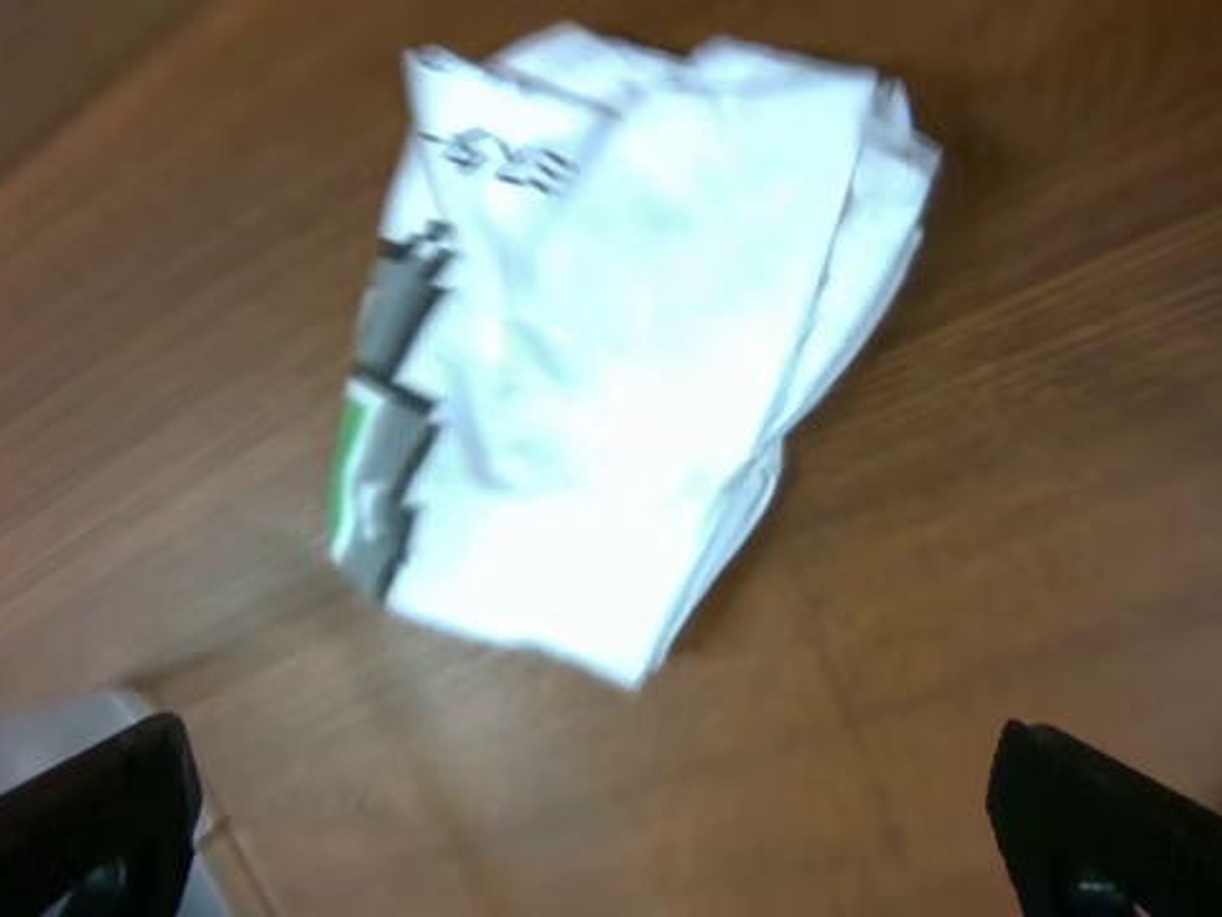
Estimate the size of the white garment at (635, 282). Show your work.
Real span ≈ 17.7 cm
Opposite edges: (557, 655), (683, 59)
Apparent span = √((683 - 557)² + (655 - 59)²) = 609 px
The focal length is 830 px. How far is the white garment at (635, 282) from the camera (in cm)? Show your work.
Depth = focal length · real span / apparent span = 830 · 17.7 / 609 = 24.1 cm
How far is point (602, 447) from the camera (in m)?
0.236
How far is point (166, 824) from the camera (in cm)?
8.7
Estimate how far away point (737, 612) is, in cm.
25.5
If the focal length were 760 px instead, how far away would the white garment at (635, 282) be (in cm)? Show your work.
Depth = focal length · real span / apparent span = 760 · 17.7 / 609 = 22.1 cm
